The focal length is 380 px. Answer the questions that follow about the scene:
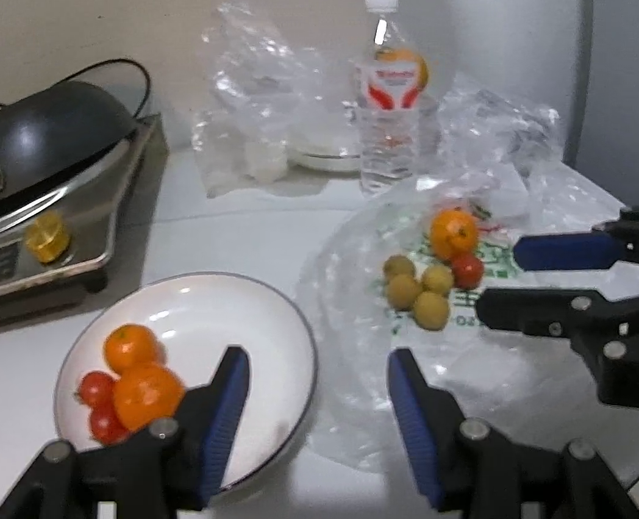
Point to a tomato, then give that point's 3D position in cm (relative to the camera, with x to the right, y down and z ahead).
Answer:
[468, 269], at (11.8, 0.7, 28.0)

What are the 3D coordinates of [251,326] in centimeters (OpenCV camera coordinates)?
(-4.8, 4.7, 25.7)

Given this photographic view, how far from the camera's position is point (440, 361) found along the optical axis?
0.770 ft

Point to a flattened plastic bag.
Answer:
[349, 261]

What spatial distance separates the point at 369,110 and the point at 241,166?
0.592 ft

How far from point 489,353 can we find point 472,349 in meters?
0.013

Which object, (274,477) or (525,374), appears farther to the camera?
(525,374)

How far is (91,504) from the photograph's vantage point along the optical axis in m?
0.060

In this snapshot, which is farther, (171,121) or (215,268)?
(171,121)

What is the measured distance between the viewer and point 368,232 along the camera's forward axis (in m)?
0.315

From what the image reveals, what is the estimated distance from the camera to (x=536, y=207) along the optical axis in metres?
0.314

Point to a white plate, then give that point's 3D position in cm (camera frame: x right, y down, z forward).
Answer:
[233,319], at (-6.2, 4.4, 26.3)

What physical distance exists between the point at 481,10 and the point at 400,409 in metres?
0.814

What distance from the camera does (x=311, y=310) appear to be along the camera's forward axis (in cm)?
24.8

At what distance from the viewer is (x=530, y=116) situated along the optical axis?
304 mm

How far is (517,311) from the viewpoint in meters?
0.129

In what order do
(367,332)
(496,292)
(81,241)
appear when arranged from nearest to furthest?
(496,292) < (367,332) < (81,241)

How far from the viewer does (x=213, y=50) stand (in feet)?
1.259

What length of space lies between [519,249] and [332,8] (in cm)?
59.3

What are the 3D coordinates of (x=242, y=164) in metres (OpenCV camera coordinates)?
(-0.095, -0.118, 0.447)

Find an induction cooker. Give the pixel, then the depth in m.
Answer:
(32, 261), 0.249 m
